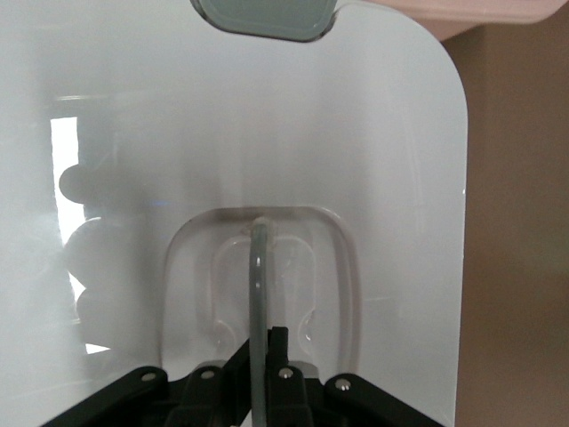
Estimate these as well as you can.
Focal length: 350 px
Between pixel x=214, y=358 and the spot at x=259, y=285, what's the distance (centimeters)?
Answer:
I'd say 7.3 centimetres.
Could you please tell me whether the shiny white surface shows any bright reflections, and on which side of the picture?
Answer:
Yes, on the left side
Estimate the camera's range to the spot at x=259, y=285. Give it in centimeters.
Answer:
Depth: 16.3 centimetres.
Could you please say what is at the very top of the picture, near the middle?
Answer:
A rounded grey-green plastic piece
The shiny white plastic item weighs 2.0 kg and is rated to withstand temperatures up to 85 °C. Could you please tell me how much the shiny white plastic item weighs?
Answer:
2.0 kg
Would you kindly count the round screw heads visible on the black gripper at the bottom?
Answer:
There are four round screw heads visible.
